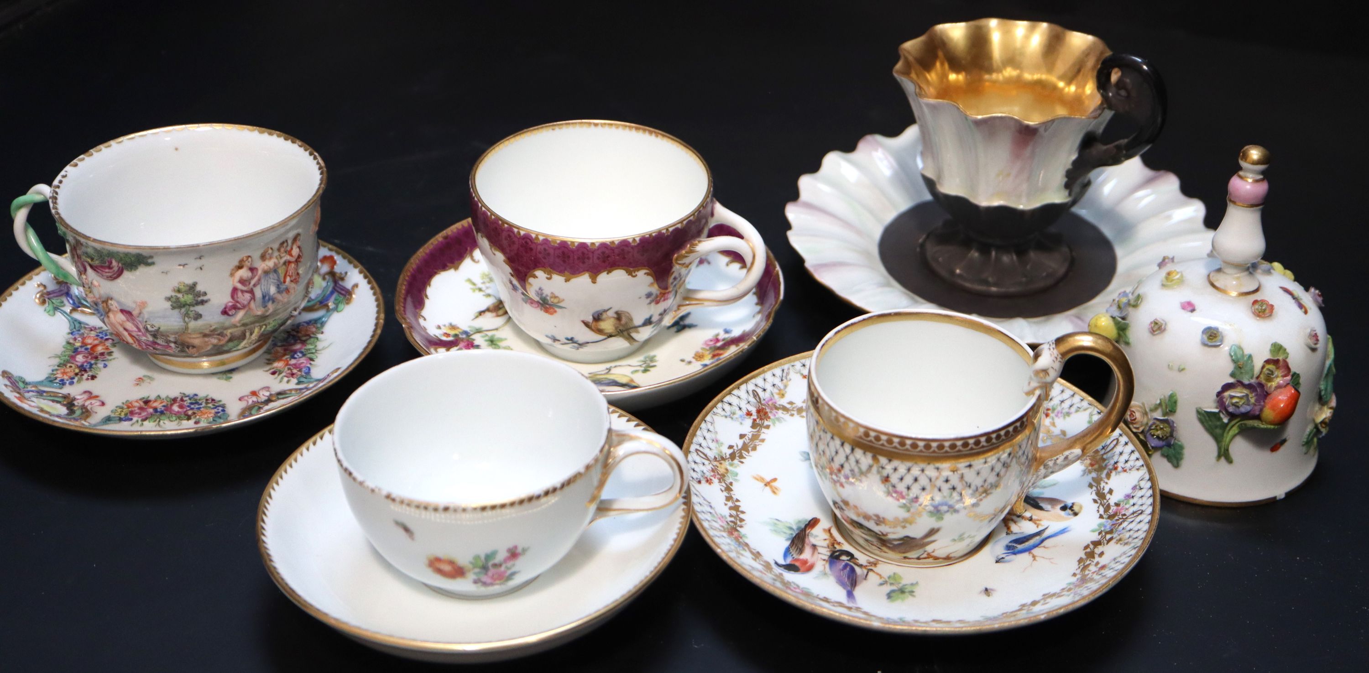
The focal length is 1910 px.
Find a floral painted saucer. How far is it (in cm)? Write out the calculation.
Pixel: (890, 595)
Endpoints: (693, 488), (1145, 550)
Size in the image = √((1145 - 693)² + (550 - 488)²) = 456 px
Real size ≈ 13.4 cm
Depth = focal length · real size / size in the image = 1910 · 13.4 / 456 = 56.1 cm
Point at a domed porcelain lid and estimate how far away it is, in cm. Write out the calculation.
Pixel: (1227, 361)
Endpoints: (1232, 501), (1240, 153)
Size in the image = √((1240 - 1232)² + (501 - 153)²) = 348 px
Real size ≈ 10.7 cm
Depth = focal length · real size / size in the image = 1910 · 10.7 / 348 = 58.7 cm
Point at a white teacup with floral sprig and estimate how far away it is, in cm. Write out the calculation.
Pixel: (483, 468)
Endpoints: (338, 471), (681, 462)
Size in the image = √((681 - 338)² + (471 - 462)²) = 343 px
Real size ≈ 9.9 cm
Depth = focal length · real size / size in the image = 1910 · 9.9 / 343 = 55.1 cm
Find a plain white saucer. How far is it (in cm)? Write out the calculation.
Pixel: (434, 618)
Endpoints: (262, 557), (656, 573)
Size in the image = √((656 - 262)² + (573 - 557)²) = 394 px
Real size ≈ 11.1 cm
Depth = focal length · real size / size in the image = 1910 · 11.1 / 394 = 53.8 cm
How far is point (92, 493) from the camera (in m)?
0.60
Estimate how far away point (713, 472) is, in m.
0.58
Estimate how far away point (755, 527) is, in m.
0.56
